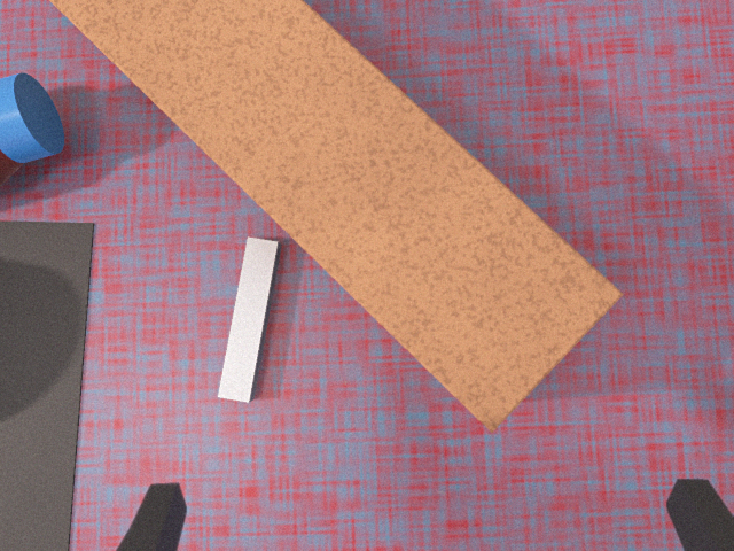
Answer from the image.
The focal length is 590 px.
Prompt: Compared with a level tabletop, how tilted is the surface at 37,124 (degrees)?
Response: 90°

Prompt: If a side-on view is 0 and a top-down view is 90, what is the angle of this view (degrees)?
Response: 84°

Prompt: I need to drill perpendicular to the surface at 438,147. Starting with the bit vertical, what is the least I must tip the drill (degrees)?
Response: 0°

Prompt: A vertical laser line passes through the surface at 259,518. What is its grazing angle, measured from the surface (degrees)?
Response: 90°

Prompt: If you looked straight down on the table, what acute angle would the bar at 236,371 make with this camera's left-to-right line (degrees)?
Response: 81°

